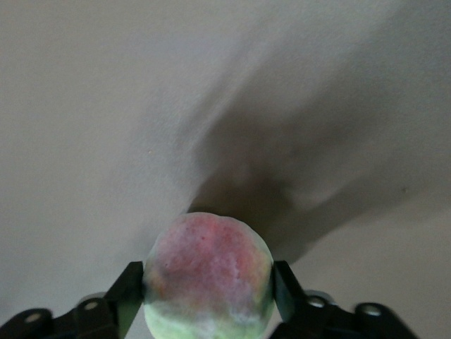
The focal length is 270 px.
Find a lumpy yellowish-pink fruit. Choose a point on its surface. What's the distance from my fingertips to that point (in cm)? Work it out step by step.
Where the fingertips would meet: pixel (209, 270), depth ≈ 16.4 cm
Lumpy yellowish-pink fruit: pixel (208, 282), depth ≈ 12.7 cm
Forward = object depth − fingertip depth = 12.7 − 16.4 = -3.7 cm
Right of the fingertips ≈ 0.2 cm
Down from the fingertips ≈ -0.7 cm
Distance = √(forward² + right² + down²) = √((-3.7)² + 0.2² + (-0.7)²) = 3.8 cm
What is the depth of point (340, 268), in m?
0.173
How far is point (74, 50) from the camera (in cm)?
14.9
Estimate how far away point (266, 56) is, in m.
0.131
